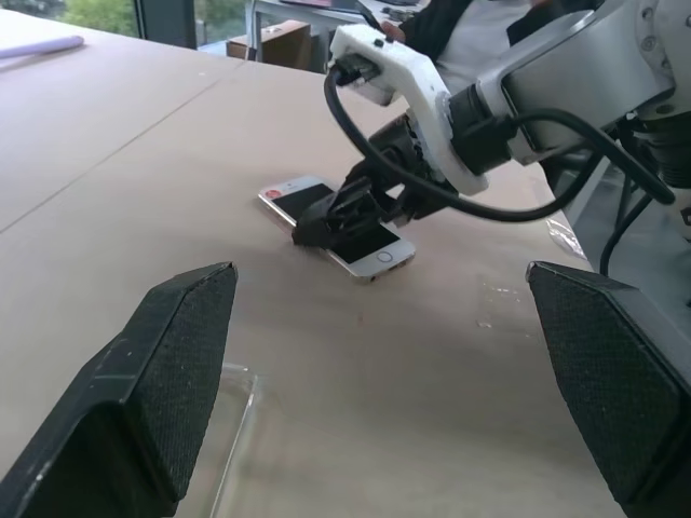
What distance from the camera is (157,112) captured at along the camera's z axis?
44.8 centimetres

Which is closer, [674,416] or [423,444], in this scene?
[674,416]

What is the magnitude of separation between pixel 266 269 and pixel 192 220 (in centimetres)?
7.4

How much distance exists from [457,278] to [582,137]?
116mm

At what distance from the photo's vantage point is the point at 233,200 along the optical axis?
325 mm

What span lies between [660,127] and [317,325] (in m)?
0.193

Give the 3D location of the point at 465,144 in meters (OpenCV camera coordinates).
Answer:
(0.059, -0.057, 0.208)

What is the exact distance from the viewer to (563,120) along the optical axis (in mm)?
184

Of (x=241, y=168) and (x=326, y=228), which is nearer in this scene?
(x=326, y=228)

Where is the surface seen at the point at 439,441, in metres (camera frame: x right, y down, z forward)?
(0.041, 0.079, 0.184)

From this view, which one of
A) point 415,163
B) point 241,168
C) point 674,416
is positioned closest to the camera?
point 674,416

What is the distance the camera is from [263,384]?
0.644 feet

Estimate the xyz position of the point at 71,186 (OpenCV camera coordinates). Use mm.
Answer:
(-204, -55, 314)

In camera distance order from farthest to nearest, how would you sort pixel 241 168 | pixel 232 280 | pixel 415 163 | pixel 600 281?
pixel 241 168, pixel 415 163, pixel 232 280, pixel 600 281

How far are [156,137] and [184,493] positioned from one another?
39.2cm

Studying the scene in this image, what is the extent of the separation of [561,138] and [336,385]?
0.512ft

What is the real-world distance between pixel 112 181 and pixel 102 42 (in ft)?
1.522

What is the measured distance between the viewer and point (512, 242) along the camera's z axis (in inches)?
12.67

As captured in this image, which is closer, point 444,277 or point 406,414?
point 406,414

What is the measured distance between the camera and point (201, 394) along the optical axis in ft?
0.258

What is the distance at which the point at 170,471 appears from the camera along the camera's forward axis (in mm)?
66

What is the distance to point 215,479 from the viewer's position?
6.35 inches

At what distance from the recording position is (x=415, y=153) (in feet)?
0.738
